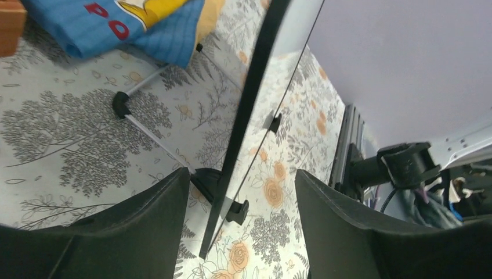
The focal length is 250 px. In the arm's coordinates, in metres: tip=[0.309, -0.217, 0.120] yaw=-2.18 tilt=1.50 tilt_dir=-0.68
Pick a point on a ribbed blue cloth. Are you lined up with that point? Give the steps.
Ribbed blue cloth: at (86, 23)
Where the gripper would land, going straight down: (157, 215)
Gap right in the picture ~ -0.109 m
Gap up in the picture ~ 0.120 m
Picture right, in the arm's axes = (cos(yaw), sin(yaw)) = (cos(-2.18), sin(-2.18)) = (-0.572, -0.820)
Picture up, in the arm's axes = (-sin(yaw), cos(yaw)) = (0.820, -0.572)
Move = gap right * picture right + gap up * picture up = -0.109 * (-0.572, -0.820) + 0.120 * (0.820, -0.572) = (0.161, 0.021) m
Goal = tip + move = (0.309, -0.217) + (0.161, 0.021) = (0.470, -0.196) m
Distance to move = sqrt(0.161**2 + 0.021**2) = 0.162 m
Lined up (within 0.02 m)? 0.162 >= 0.02, so no
